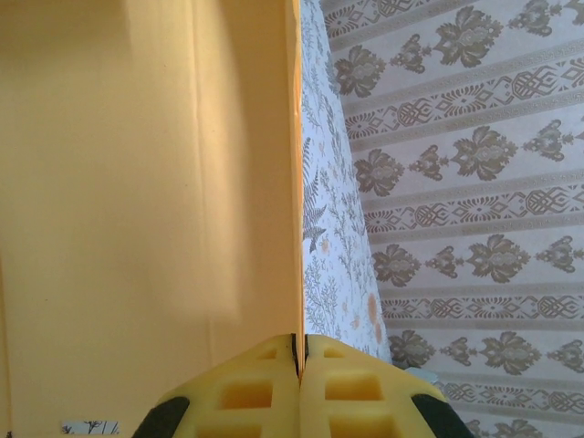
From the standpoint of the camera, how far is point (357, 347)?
415 millimetres

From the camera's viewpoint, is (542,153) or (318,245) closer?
(318,245)

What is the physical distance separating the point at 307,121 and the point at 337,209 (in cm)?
10.5

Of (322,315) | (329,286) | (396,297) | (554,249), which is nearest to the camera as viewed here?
(322,315)

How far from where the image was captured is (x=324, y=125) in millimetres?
407

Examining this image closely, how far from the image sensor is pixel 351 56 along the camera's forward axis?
0.487m

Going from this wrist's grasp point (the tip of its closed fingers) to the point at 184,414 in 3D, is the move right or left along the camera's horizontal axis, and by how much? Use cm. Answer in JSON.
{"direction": "left", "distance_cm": 1.9}

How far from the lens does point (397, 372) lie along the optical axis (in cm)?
7.0

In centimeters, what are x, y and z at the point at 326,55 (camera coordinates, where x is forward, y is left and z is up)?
(44.2, -3.9, 20.4)

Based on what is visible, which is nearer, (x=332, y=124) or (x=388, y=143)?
(x=332, y=124)

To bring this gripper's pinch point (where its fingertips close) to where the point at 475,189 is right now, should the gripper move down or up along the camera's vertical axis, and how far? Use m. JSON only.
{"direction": "up", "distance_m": 0.074}

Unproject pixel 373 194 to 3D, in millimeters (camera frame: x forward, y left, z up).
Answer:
(522, -115, 35)

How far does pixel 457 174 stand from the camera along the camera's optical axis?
1.534ft

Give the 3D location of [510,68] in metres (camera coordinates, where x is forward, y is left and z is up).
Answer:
(0.414, -0.254, 0.176)

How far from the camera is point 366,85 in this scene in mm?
488

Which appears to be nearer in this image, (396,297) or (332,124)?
(332,124)

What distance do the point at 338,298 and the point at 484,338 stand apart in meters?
0.269

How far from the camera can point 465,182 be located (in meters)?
0.466

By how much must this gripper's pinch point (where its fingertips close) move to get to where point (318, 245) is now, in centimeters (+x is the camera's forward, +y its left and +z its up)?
(26.2, -2.3, 0.9)

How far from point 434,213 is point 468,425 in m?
0.343

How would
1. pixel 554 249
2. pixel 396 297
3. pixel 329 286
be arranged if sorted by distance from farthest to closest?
pixel 396 297, pixel 554 249, pixel 329 286

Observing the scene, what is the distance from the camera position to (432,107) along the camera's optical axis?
460 millimetres

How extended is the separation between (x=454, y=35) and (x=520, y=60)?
8.1 centimetres

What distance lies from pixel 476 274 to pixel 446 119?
0.700ft

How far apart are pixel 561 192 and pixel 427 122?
18.0 cm

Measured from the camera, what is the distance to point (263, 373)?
0.071m

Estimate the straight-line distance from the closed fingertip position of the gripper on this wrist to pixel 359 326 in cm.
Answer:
35.7
